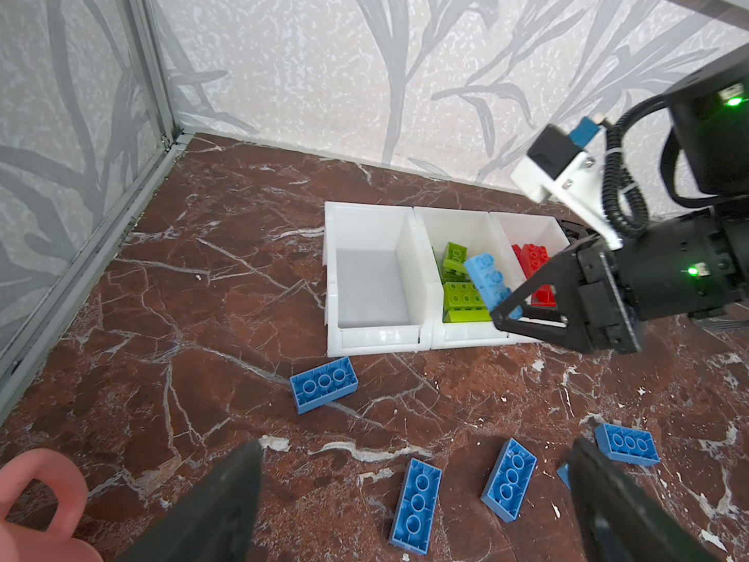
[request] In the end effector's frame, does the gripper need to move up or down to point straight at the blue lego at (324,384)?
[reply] down
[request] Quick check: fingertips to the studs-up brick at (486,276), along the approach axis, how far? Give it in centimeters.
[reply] 20.2
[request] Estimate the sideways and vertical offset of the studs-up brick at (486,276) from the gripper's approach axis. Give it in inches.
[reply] right: 2.6 and down: 2.2
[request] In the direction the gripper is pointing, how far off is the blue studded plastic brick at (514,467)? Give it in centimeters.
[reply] 17.0
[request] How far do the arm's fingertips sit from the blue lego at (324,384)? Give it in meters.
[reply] 0.303
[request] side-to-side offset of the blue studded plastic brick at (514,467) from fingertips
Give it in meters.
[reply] right: 0.107
